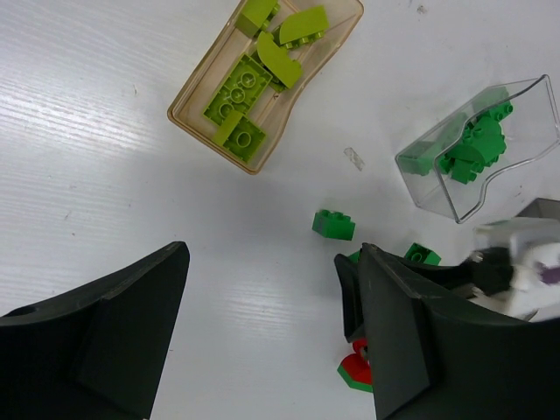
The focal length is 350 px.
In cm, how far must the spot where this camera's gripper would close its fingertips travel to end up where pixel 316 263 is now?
23.7

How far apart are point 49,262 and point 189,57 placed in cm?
21.5

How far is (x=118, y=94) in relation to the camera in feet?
0.928

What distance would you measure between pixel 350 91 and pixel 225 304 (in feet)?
0.828

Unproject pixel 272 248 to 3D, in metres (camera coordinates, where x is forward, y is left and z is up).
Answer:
(0.358, 0.008, -0.036)

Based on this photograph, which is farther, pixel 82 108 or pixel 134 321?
pixel 82 108

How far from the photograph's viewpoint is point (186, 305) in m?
0.342

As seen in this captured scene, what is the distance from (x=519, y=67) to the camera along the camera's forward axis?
1.346 ft

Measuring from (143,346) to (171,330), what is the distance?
2.6 centimetres

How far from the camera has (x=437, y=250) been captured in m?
0.432

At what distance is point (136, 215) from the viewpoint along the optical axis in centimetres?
30.8

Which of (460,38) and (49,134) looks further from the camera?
(460,38)

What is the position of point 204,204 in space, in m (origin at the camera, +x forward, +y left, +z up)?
(0.326, 0.072, 0.008)

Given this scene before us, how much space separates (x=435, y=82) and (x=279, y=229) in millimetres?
237

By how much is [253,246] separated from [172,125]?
0.139 metres

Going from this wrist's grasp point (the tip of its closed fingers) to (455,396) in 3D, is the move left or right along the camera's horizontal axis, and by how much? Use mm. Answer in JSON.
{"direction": "right", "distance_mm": 39}

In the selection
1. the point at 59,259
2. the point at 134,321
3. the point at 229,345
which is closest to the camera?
the point at 134,321

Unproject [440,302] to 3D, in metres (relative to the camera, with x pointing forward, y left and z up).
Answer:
(0.081, -0.038, -0.021)

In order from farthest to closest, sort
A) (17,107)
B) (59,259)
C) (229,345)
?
(229,345) → (59,259) → (17,107)

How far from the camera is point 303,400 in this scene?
416 millimetres

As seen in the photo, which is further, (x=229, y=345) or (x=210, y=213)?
(x=229, y=345)

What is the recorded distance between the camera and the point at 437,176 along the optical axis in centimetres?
32.8

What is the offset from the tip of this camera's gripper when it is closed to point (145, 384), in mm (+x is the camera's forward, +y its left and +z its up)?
(-43, 36, -37)

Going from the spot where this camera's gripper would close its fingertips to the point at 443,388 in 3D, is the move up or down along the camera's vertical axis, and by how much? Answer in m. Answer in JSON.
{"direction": "down", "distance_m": 0.018}

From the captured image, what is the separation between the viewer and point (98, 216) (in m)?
0.298

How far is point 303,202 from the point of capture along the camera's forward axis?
14.09 inches

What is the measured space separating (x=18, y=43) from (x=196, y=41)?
13.1 cm
